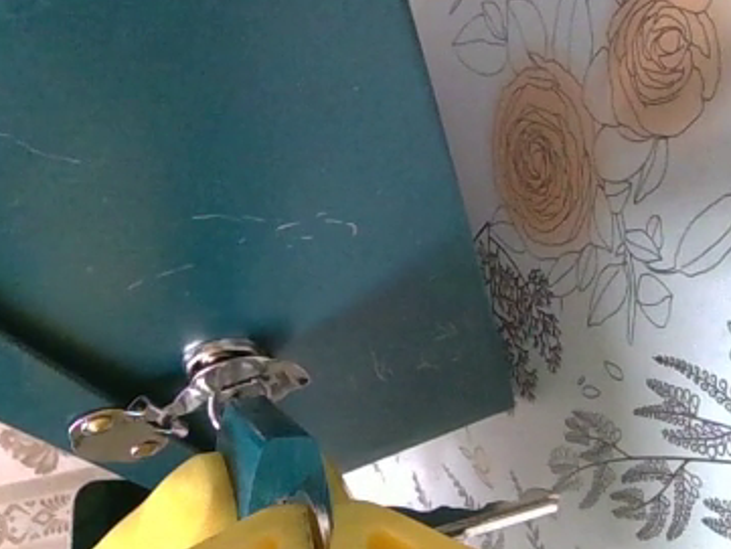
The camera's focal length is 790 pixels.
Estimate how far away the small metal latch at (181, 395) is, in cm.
12.4
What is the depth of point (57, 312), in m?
0.099
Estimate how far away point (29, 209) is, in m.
0.083
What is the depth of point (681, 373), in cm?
13.6
